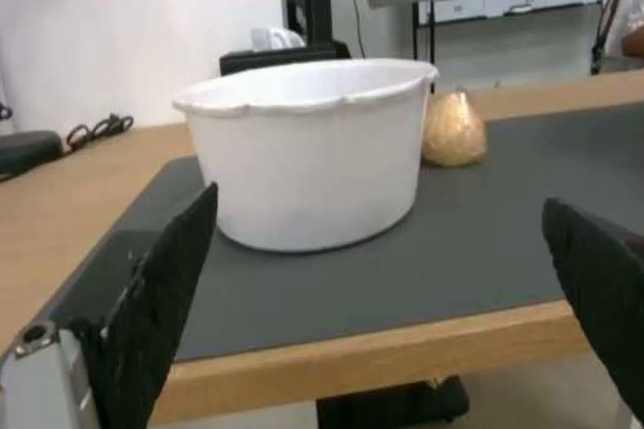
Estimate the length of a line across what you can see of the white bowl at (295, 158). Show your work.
Actual size ≈ 17.6 cm
Opposite edges: (202, 171), (420, 141)
Size in pixels = √((420 - 202)² + (171 - 141)²) = 220 px
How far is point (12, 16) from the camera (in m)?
0.760
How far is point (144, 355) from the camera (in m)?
0.088
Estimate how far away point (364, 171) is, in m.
0.309
